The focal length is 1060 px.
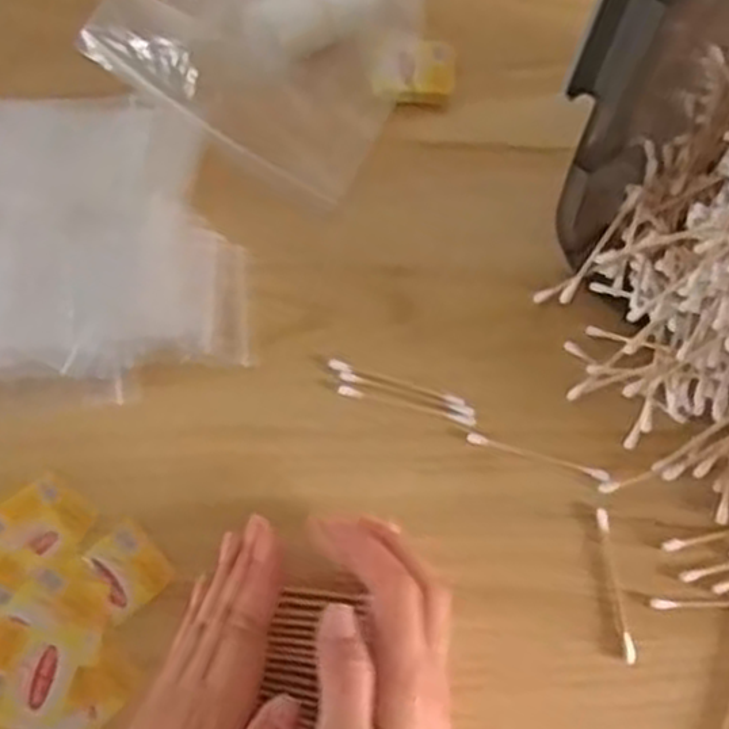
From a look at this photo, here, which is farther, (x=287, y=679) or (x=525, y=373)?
(x=525, y=373)

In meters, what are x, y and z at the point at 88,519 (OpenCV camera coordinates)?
(-0.134, 0.076, 0.512)

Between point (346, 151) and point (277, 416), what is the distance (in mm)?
169

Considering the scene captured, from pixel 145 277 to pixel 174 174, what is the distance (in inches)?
2.61

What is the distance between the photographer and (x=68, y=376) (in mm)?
538

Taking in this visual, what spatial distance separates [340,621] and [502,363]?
0.607 feet

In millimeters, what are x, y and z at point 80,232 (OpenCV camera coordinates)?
(-152, -71, 557)

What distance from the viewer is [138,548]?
0.51 metres

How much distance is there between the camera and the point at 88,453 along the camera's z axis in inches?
20.72

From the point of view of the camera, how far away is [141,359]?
0.55m

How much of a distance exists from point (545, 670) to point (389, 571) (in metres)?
0.10

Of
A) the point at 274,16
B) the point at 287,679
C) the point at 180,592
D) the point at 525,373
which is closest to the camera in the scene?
the point at 287,679

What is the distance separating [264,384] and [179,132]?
158 millimetres

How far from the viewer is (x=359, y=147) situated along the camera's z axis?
0.61m

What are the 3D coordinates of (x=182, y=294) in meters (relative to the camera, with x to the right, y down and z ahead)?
(-0.096, -0.037, 0.555)

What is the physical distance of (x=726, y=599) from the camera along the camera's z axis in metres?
0.52

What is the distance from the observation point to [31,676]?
47.9 centimetres

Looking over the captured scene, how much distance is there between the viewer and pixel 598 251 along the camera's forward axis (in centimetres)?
56.2

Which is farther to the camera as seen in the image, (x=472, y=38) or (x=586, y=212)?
(x=472, y=38)

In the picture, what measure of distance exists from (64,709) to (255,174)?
298 millimetres

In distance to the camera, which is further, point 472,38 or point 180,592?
point 472,38

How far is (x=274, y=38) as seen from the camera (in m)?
0.62

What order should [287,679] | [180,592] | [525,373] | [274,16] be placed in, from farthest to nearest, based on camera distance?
[274,16]
[525,373]
[180,592]
[287,679]
